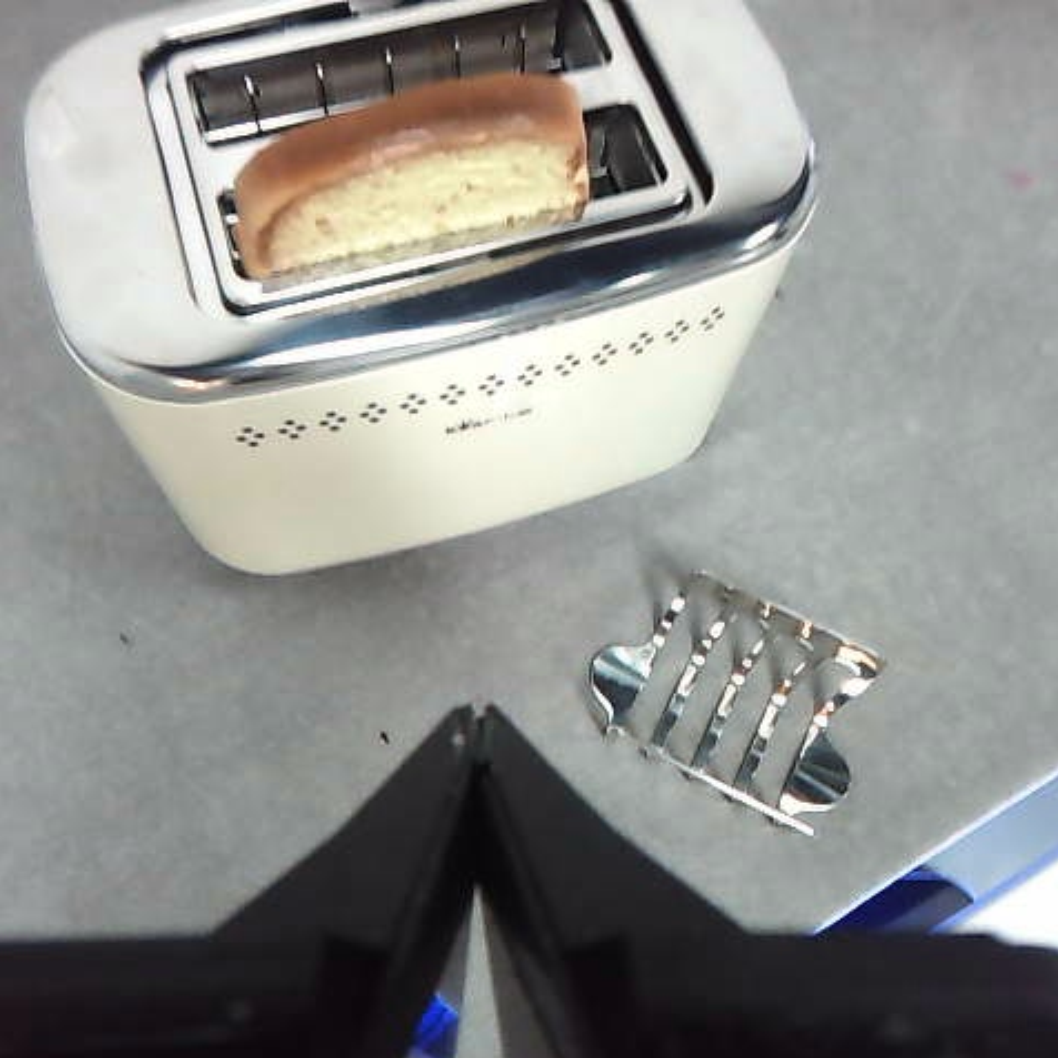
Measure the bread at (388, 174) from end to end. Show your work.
Physical size ≈ 10.2 cm
Edges: (237, 207), (583, 134)
Apparent size = sqrt((583 - 237)^2 + (207 - 134)^2) = 354 px
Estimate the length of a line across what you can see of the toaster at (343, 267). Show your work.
Physical size ≈ 23.6 cm
Edges: (58, 324), (813, 174)
Apparent size = sqrt((813 - 58)^2 + (324 - 174)^2) = 770 px
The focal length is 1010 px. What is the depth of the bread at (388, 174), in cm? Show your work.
Distance = focal length * physical size / apparent size = 1010 * 10.2 / 354 = 29.1 cm
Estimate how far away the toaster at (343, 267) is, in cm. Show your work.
Distance = focal length * physical size / apparent size = 1010 * 23.6 / 770 = 31.0 cm
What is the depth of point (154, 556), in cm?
46.3
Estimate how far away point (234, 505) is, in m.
0.367
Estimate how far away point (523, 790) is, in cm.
10.5
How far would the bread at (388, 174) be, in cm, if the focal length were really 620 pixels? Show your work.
Distance = focal length * physical size / apparent size = 620 * 10.2 / 354 = 17.9 cm
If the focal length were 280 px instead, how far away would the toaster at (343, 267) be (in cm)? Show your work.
Distance = focal length * physical size / apparent size = 280 * 23.6 / 770 = 8.6 cm
